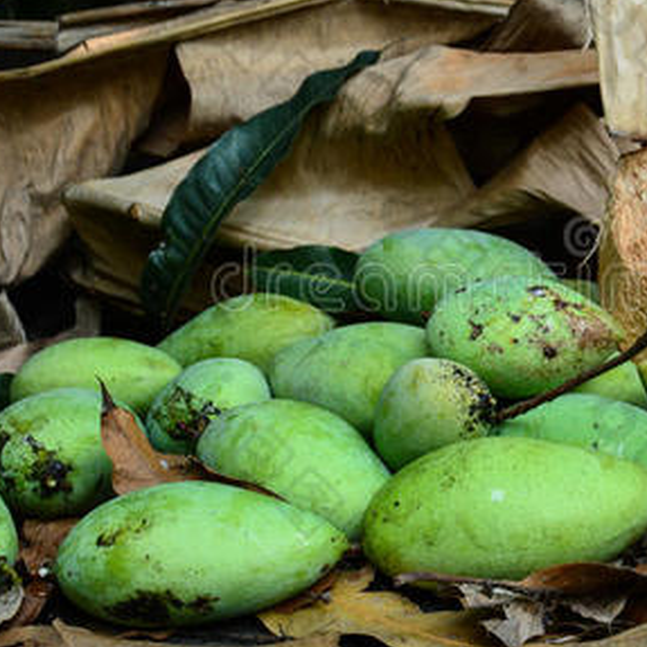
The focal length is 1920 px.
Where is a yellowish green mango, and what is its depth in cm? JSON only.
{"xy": [510, 508], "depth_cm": 67.5}
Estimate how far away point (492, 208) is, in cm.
95.5
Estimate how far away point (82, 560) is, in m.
0.67
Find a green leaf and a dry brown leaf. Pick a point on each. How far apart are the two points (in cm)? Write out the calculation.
Green leaf: pixel (228, 185), depth ≈ 91.8 cm
Dry brown leaf: pixel (454, 636), depth ≈ 66.7 cm
Difference in the image plane ≈ 20.0 cm
Depth difference = 91.8 - 66.7 = 25.1 cm
Straight-line distance = √(difference in the image plane² + depth difference²) = √(20.0² + 25.1²) = 32.1 cm
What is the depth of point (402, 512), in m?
0.69
